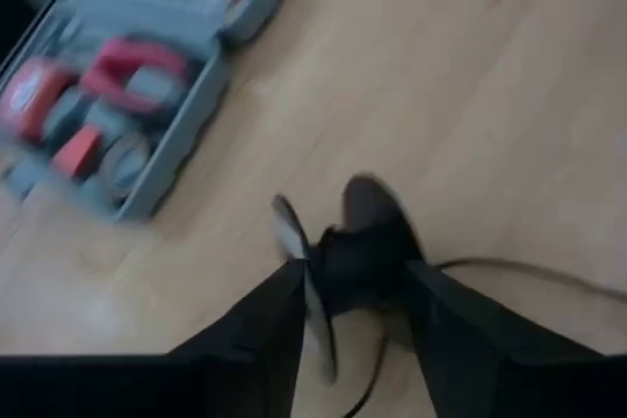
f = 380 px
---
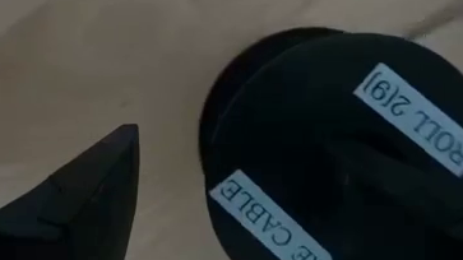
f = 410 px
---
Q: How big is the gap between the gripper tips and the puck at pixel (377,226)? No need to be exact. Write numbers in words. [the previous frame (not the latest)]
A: one inch
